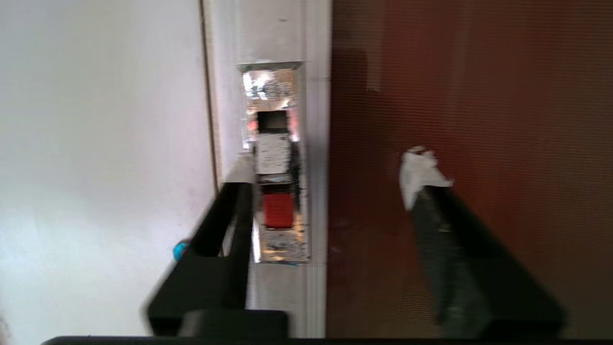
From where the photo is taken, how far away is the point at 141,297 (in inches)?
20.60

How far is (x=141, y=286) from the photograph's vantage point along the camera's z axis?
519 millimetres

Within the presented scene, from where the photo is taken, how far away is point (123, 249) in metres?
0.50

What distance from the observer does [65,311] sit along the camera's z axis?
1.768ft

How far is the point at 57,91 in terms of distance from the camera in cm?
43.0

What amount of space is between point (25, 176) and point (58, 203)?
0.06m

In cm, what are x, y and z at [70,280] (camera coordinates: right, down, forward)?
(-40.6, 18.1, 51.9)

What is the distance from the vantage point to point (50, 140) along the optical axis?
45.1cm

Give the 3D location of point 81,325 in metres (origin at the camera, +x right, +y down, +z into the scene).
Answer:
(-0.408, 0.272, 0.547)

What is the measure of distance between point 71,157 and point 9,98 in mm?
110

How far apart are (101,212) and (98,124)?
14.0 centimetres

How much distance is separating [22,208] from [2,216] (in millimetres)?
40

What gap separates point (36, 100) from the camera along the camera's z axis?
0.43 m

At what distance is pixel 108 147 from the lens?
0.45 meters
